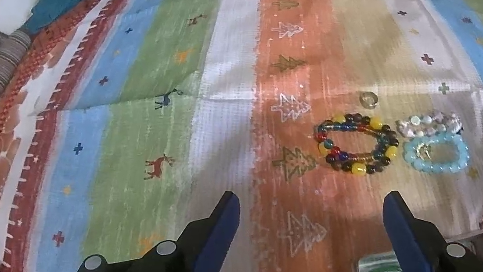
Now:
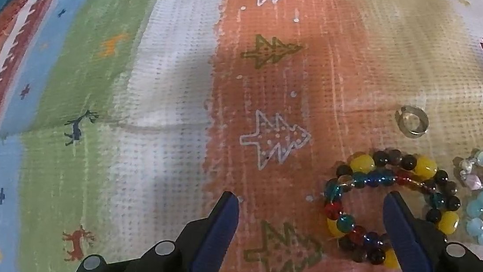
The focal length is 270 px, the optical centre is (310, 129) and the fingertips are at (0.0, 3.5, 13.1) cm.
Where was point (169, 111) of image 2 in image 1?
[230, 91]
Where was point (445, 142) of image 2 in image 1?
[390, 111]
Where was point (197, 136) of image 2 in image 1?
[247, 105]
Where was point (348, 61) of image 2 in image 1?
[332, 68]
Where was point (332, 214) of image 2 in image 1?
[321, 143]
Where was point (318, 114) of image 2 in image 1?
[315, 96]
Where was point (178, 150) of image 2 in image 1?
[235, 112]
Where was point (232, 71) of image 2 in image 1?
[266, 73]
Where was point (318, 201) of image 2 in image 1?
[314, 138]
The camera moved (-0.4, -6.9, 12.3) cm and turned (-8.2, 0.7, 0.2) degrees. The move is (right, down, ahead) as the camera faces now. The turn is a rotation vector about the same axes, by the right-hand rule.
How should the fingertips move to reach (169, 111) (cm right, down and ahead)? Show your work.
Same point in image 1: (230, 91)
Lens distortion: large, but it mostly cancels out here
With the camera's turn undone = (230, 91) rotated by (8.2, -0.7, -0.2) degrees = (224, 51)
Shift in y = 51 - 111 = -60 px
Pixels from centre = 51 - 129 = -78 px
Depth = (focal length × move down - pixels from centre × move ahead) / shift = (270 × (-6.9) - (-78) × 12.3) / (-60) = (-1863 - (-959.4)) / (-60) = -903.6 / (-60) = 15.1 cm
Right of the camera ≈ -8.8 cm
Down from the camera ≈ -1.1 cm
From the fingertips = (right, down, depth) - fingertips = (-8.8, -1.1, 15.1) - (0.0, 3.5, 13.1) = (-8.8, -4.6, 2.0) cm
Between the fingers? no
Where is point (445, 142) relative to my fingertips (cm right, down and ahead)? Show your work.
Same point in image 1: (390, 111)
Lens distortion: large, but it mostly cancels out here
With the camera's turn undone = (390, 111) rotated by (8.2, -0.7, -0.2) degrees = (388, 71)
Shift in y = 71 - 142 = -71 px
Pixels from centre = 71 - 129 = -58 px
Depth = (focal length × move down - pixels from centre × move ahead) / shift = (270 × (-6.9) - (-58) × 12.3) / (-71) = (-1863 - (-713.4)) / (-71) = -1149.6 / (-71) = 16.2 cm
Right of the camera ≈ 8.8 cm
Down from the camera ≈ 0.9 cm
From the fingertips = (right, down, depth) - fingertips = (8.8, 0.9, 16.2) - (0.0, 3.5, 13.1) = (8.8, -2.6, 3.1) cm
Between the fingers? no
